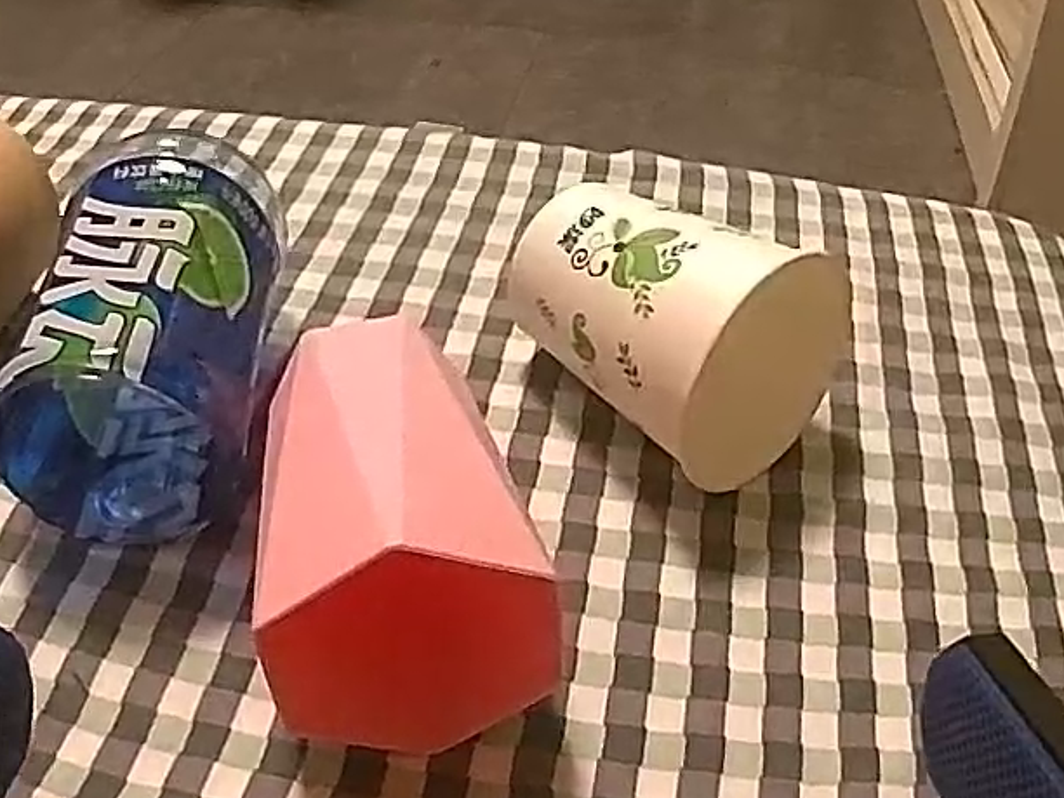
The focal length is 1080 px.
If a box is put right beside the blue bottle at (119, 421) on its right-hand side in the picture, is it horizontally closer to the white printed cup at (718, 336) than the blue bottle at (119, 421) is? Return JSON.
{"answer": "yes"}
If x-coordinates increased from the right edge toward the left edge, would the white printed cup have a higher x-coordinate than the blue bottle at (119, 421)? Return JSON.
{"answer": "no"}
